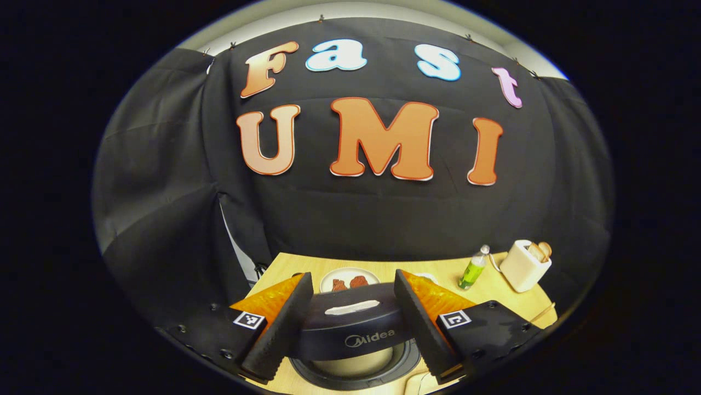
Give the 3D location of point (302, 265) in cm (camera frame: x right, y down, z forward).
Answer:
(-19.9, 29.8, 63.3)

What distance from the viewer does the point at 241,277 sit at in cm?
84.2

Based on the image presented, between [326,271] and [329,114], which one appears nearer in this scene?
[329,114]

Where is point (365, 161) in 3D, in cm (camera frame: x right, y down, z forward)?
(4.3, -14.4, 55.8)

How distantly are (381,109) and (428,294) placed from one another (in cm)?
56.2

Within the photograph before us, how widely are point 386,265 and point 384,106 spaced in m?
0.649

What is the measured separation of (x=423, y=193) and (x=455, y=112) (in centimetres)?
36.1

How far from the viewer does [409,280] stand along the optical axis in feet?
0.409

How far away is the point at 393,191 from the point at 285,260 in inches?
21.17

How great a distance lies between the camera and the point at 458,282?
0.474m

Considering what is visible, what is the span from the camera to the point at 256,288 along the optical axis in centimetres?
47.6

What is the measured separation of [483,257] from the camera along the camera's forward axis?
0.390 m

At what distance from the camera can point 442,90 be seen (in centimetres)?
43.8

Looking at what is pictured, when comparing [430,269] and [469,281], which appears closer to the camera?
[469,281]

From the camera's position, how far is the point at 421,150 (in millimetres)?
525

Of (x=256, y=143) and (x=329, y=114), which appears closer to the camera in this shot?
(x=329, y=114)

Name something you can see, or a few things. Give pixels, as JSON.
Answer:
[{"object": "rice cooker lid", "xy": [350, 323]}, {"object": "matte black plate", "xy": [211, 334]}, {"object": "square black-and-white marker tag", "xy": [249, 320]}]

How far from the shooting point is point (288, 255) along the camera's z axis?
692 mm
